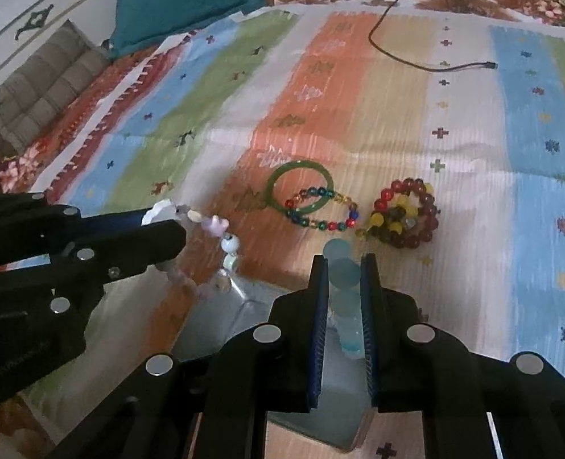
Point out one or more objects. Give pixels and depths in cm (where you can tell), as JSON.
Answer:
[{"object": "grey box", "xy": [231, 319], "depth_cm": 28.7}, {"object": "pale blue bead bracelet", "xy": [345, 288]}]

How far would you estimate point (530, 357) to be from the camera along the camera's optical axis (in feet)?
0.201

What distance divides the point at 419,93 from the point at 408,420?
39.5cm

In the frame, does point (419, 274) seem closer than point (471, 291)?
No

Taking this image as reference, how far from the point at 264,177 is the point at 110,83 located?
0.523m

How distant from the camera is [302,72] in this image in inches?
19.79

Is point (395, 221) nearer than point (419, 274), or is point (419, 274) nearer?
point (419, 274)

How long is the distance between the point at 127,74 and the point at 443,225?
2.285ft

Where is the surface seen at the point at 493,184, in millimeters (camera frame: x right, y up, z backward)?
(215, 43, -311)

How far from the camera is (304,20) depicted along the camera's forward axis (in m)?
0.609

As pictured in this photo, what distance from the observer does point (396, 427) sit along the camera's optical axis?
8.80 inches

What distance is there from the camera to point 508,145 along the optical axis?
1.092 ft

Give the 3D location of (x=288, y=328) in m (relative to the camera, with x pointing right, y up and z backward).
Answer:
(0.001, -0.026, -0.089)

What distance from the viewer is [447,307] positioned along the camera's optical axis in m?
0.265

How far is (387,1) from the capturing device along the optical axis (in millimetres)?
598

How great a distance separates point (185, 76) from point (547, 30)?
0.712 meters

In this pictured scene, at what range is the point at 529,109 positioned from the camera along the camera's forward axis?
0.353 m

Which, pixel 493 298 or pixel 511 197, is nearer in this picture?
pixel 493 298
